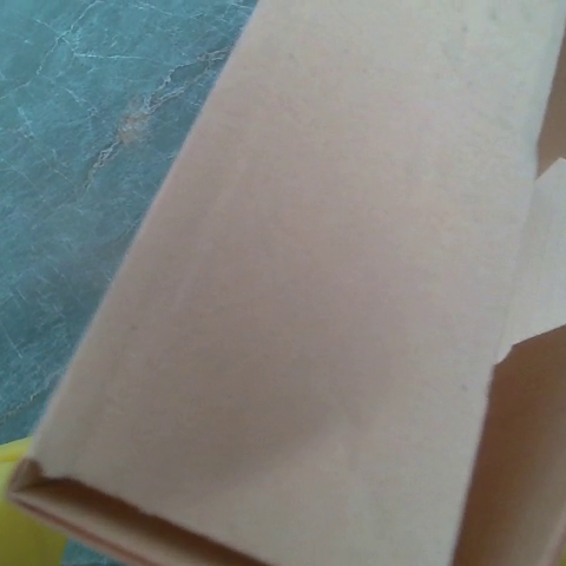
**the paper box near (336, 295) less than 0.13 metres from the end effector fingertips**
yes

